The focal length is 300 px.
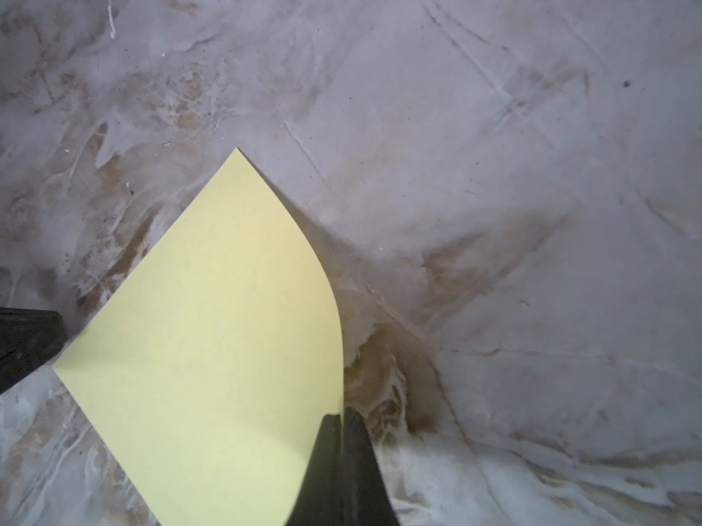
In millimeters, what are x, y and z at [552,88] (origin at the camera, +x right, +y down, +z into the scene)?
(75, -61, 112)

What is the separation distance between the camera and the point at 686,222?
10.6 centimetres

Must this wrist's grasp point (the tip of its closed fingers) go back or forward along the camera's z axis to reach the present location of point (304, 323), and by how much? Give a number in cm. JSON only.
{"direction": "forward", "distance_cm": 3.0}

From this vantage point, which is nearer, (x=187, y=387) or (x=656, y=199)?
(x=656, y=199)

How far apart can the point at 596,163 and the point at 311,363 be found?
13.1 centimetres

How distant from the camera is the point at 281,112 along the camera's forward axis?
0.422 ft

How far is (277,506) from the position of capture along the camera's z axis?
5.04 inches

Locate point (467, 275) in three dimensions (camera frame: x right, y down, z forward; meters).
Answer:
(0.046, 0.005, 0.117)

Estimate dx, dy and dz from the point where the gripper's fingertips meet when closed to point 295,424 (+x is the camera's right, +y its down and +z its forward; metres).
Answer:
(-0.022, 0.014, 0.030)

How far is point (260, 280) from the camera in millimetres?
129

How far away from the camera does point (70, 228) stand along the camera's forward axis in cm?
14.7

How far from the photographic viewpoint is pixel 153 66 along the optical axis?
0.454 feet

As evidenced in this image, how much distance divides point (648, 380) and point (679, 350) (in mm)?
14

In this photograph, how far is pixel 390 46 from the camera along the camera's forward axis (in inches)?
4.76

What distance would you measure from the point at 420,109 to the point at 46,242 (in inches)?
7.70

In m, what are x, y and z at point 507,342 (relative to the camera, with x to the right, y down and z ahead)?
(0.060, 0.029, 0.115)

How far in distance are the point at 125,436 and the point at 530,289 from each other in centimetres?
19.4

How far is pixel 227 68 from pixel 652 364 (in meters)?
0.202

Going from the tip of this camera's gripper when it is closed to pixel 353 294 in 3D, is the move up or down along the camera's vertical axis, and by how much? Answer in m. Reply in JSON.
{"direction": "up", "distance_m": 0.038}

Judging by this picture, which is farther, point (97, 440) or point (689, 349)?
point (97, 440)

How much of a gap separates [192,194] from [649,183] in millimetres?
183

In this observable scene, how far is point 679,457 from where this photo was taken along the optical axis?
0.107 metres

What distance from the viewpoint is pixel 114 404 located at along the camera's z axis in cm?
14.3

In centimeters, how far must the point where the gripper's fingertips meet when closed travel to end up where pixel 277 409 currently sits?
4.5

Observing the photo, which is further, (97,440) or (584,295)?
(97,440)
